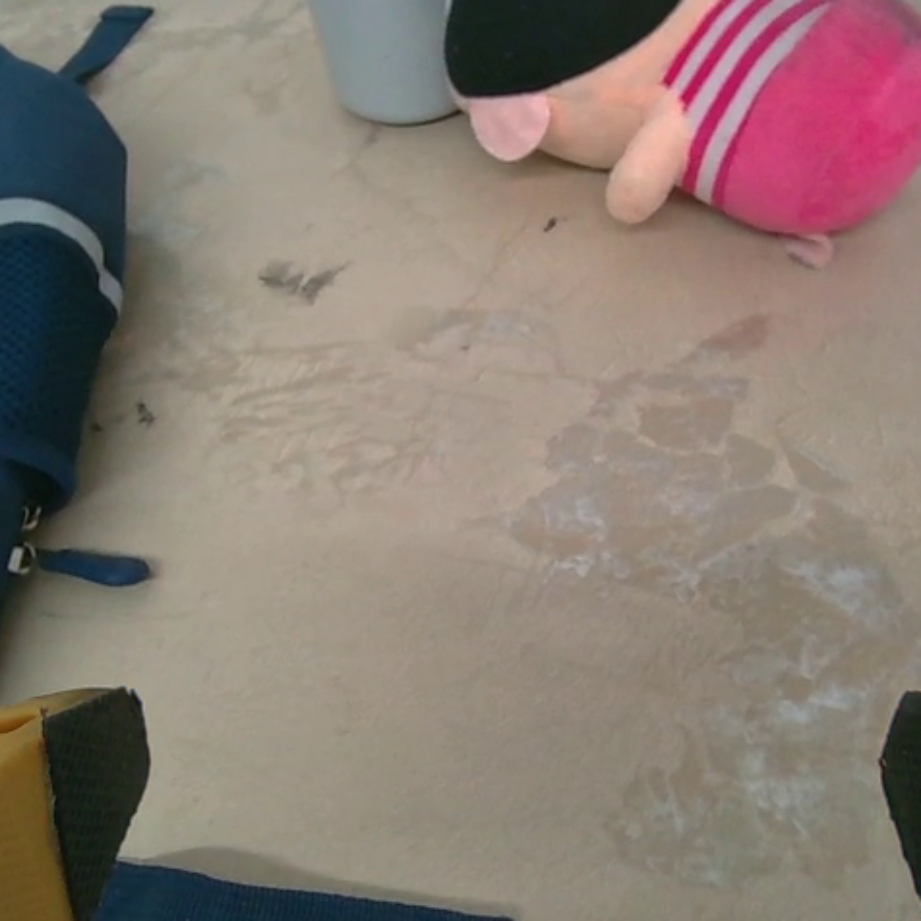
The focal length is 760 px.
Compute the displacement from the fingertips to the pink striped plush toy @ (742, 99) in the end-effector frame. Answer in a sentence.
In gripper coordinates, the offset from the fingertips to the pink striped plush toy @ (742, 99) is 7.3cm right, 7.0cm up and 20.0cm forward.
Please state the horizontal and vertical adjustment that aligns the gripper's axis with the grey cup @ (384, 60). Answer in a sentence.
Aligning the claw with the grey cup @ (384, 60) in the gripper's frame takes 5.3cm left and 8.3cm up.
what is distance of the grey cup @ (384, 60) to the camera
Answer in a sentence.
In this image, the depth of the grey cup @ (384, 60) is roughly 30.3cm.
